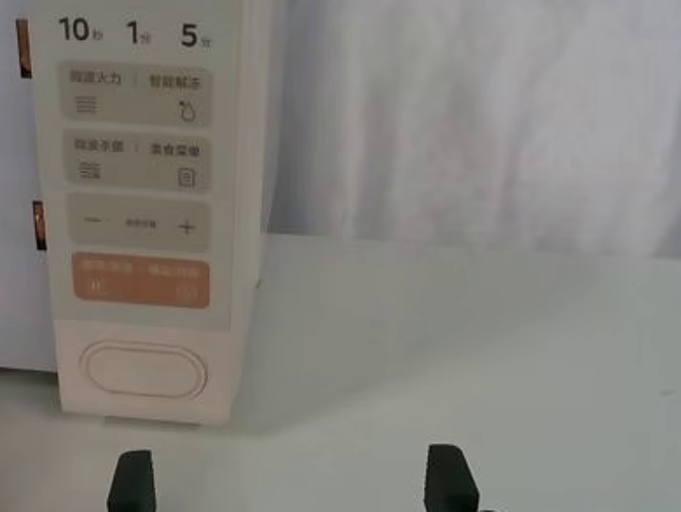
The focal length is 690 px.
What's the distance to the large cream pill-shaped button from the camera position? Measure in cm.
From where the picture was taken, the large cream pill-shaped button is about 30.8 cm away.
how long the large cream pill-shaped button in real life
Measure in cm.
Taking its longest dimension, the large cream pill-shaped button measures about 5.8 cm.
